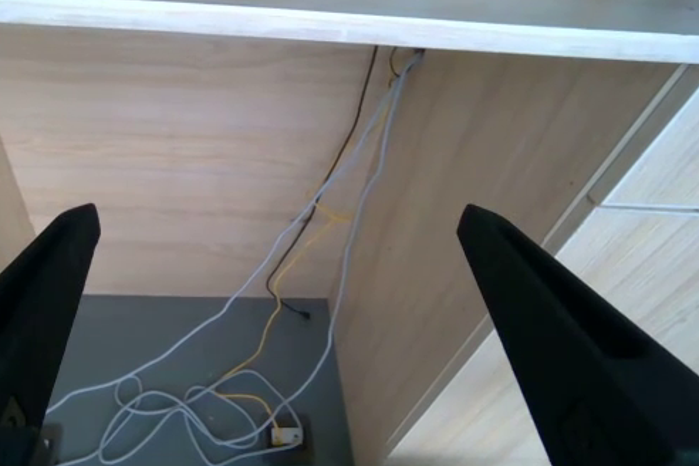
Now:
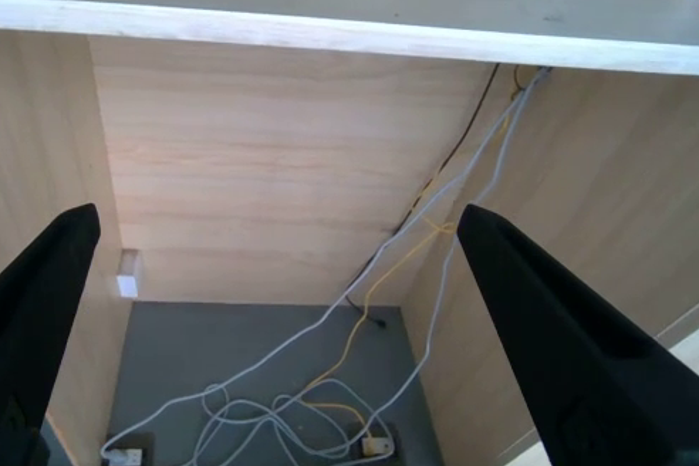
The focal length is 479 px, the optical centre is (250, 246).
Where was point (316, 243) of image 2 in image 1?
[230, 234]
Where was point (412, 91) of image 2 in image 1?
[296, 79]
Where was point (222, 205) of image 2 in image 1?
[128, 195]
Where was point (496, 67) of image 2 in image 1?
[374, 54]
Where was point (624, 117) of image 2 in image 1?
[466, 99]
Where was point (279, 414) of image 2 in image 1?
[189, 405]
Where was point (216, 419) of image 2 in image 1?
[126, 410]
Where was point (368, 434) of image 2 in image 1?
[274, 423]
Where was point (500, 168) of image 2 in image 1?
[391, 156]
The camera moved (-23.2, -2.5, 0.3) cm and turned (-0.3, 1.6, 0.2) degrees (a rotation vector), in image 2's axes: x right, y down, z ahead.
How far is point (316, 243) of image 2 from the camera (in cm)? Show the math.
Match in image 1: (230, 234)
Lens distortion: small
Corrected for the turn = (230, 234) rotated by (0.3, -1.6, -0.2) degrees = (217, 232)
Disparity in x = 217 - 316 = -99 px
Pixels from centre = 217 - 250 = -33 px
Depth = (focal length · move right - pixels from centre · move ahead) / disparity = (479 · (-23.2) - (-33) · 0.3) / (-99) = (-11112.8 - (-9.9)) / (-99) = -11102.9 / (-99) = 112.2 cm
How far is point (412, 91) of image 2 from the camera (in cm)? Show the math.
Match in image 1: (296, 79)
Lens distortion: small
Corrected for the turn = (296, 79) rotated by (0.3, -1.6, -0.2) degrees = (282, 76)
Disparity in x = 282 - 412 = -130 px
Pixels from centre = 282 - 250 = 32 px
Depth = (focal length · move right - pixels from centre · move ahead) / disparity = (479 · (-23.2) - 32 · 0.3) / (-130) = (-11112.8 - 9.6) / (-130) = -11122.4 / (-130) = 85.6 cm
